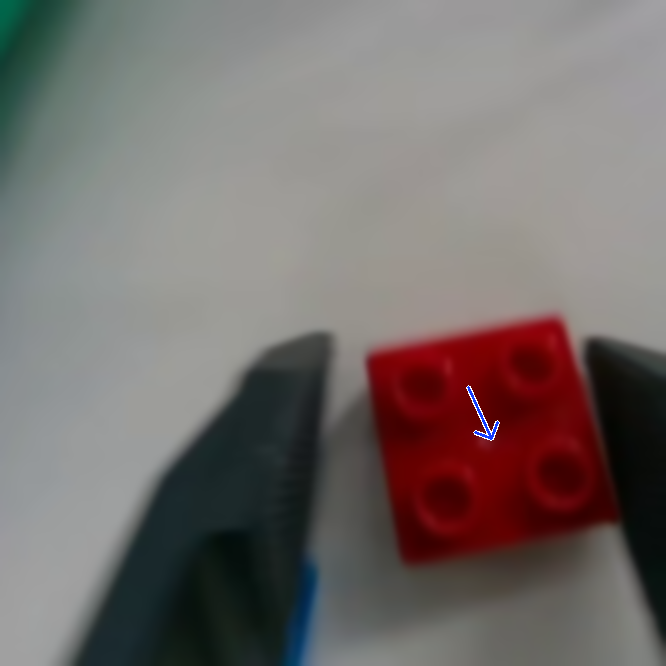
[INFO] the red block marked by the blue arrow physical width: 3 centimetres.
